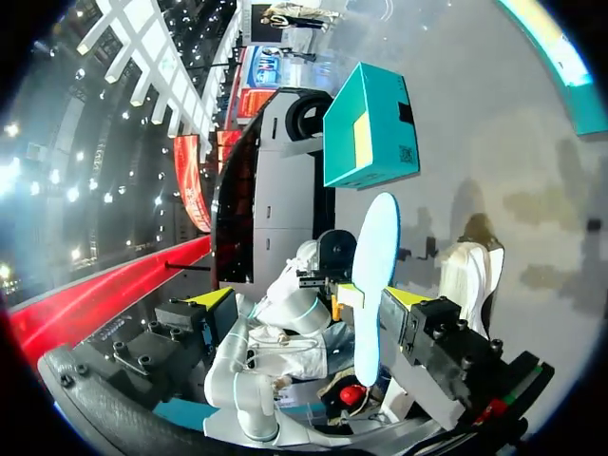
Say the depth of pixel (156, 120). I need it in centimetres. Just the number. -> 469.0
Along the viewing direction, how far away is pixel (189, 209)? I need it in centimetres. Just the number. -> 618.6
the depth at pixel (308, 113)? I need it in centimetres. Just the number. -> 272.2
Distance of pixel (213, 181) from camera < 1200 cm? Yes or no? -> Yes
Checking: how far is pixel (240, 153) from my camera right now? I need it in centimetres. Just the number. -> 255.1
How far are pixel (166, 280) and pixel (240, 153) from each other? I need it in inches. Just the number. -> 230.3
